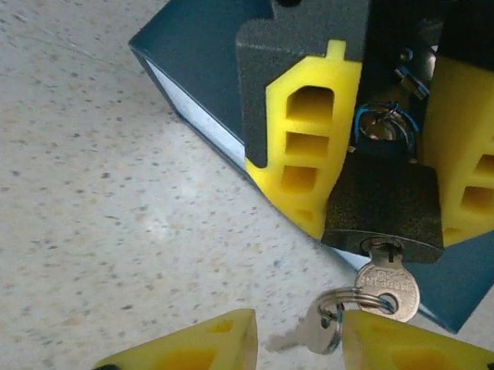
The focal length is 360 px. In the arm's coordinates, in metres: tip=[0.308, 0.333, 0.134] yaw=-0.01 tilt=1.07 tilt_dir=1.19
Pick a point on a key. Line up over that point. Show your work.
Key: pixel (383, 278)
Going straight down, the gripper lands at: (168, 357)
Offset right in the image ≈ 0.014 m
Offset up in the image ≈ 0.010 m
Image right, in the arm's axes = (cos(yaw), sin(yaw)) = (cos(-0.01), sin(-0.01)) = (1.000, -0.010)
Image up, in the arm's axes = (-sin(yaw), cos(yaw)) = (0.010, 1.000)
Move = offset right * image right + offset up * image up = 0.014 * (1.000, -0.010) + 0.010 * (0.010, 1.000) = (0.014, 0.010) m
New position = tip + move = (0.308, 0.333) + (0.014, 0.010) = (0.322, 0.343) m
Distance to move = sqrt(0.014^2 + 0.010^2) = 0.017 m
Lined up before the move (within 0.02 m)? 0.017 < 0.02, so yes
